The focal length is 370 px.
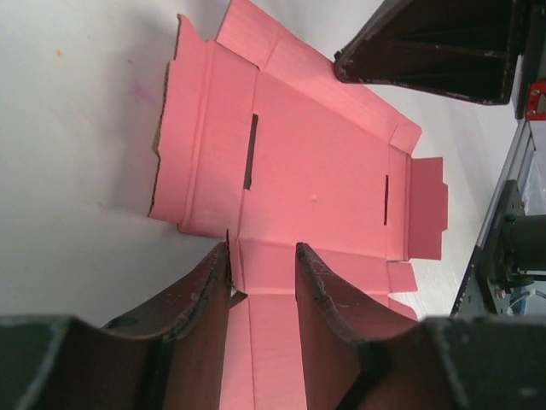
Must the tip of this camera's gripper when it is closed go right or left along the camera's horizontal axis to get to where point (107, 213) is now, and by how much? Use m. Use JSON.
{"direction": "left", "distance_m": 0.051}

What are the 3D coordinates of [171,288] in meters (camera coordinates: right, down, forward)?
(-0.027, 0.022, 0.096)

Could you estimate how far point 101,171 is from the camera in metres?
0.120

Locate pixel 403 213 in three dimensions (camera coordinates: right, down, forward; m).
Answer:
(0.090, 0.006, 0.255)

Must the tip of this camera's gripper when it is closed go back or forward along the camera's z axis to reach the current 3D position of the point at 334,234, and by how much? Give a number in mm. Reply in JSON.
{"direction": "forward", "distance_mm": 53}

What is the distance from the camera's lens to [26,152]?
0.346 ft

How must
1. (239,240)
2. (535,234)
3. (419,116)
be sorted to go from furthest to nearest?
(535,234), (419,116), (239,240)

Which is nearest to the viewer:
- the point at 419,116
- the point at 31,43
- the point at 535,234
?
the point at 31,43

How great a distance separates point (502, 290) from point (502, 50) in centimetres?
32.4

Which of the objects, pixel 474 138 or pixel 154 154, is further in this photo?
pixel 474 138

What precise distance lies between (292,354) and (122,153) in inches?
4.37

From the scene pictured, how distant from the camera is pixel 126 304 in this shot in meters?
0.122

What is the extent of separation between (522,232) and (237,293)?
1.244 ft

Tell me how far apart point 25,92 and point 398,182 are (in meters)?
0.219

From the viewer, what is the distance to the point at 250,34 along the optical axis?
15.7 cm

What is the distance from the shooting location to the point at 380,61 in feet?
0.570

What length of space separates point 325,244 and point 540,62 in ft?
0.387

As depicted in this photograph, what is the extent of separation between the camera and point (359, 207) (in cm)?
21.9

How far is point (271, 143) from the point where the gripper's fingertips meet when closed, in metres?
0.053

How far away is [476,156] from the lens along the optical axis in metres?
0.409

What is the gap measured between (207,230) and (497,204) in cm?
42.2

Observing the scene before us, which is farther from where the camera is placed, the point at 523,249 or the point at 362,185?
the point at 523,249

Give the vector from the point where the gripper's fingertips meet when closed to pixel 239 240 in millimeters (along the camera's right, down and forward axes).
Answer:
(-10, -3, 7)

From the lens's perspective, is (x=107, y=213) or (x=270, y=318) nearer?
(x=107, y=213)

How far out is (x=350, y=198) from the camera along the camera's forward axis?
0.701 feet

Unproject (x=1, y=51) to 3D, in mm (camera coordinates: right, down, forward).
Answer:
(-79, -44, 104)

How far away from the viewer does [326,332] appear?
67 millimetres
